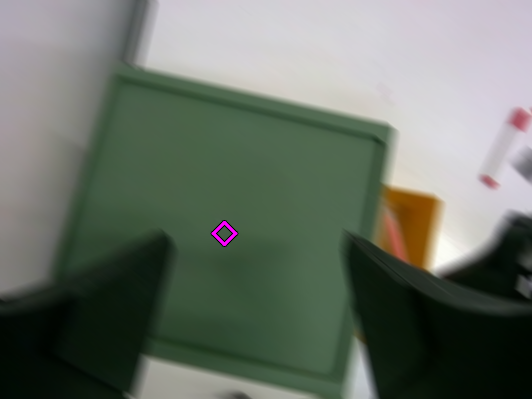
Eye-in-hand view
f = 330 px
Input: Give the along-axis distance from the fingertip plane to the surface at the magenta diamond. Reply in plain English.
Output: Only counting the approach direction, the surface at the magenta diamond is forward of the fingertip plane by 3.9cm.
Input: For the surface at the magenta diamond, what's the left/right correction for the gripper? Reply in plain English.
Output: The lateral offset of the surface at the magenta diamond from the gripper fingertips is 2.2cm left.
